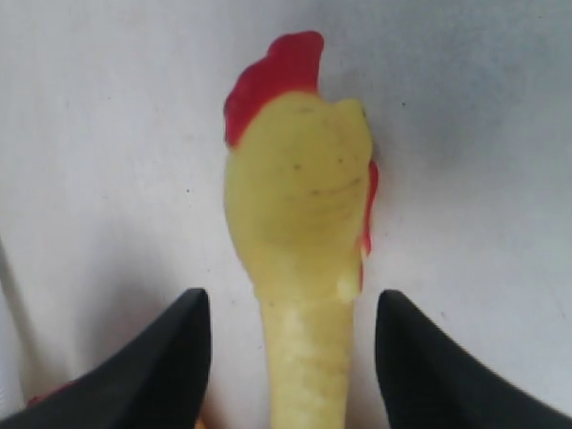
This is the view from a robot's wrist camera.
* **pixel (329,98) behind pixel (560,118) (depth):** 0.027 m
* **pixel (387,239) camera distance:** 0.159 m
* **farther of pixel (300,41) and pixel (78,349):** pixel (78,349)
* **spatial distance pixel (69,290) to pixel (329,98):** 0.152 m
